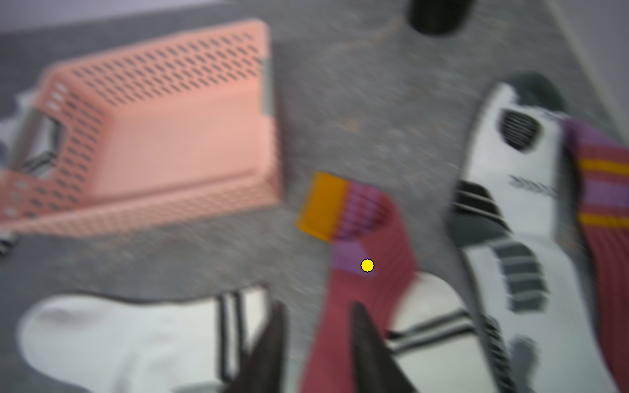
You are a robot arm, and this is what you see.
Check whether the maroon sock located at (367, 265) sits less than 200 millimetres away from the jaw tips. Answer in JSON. {"estimate": true}
